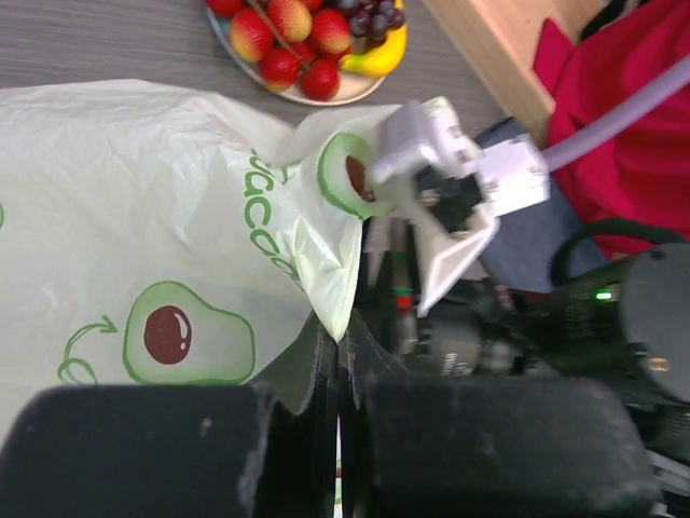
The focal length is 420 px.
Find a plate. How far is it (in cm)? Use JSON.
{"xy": [356, 86], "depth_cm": 45.0}
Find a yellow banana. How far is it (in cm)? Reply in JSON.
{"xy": [380, 62], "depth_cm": 42.6}
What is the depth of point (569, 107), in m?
0.552
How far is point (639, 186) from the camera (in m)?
0.495
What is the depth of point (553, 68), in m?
0.593
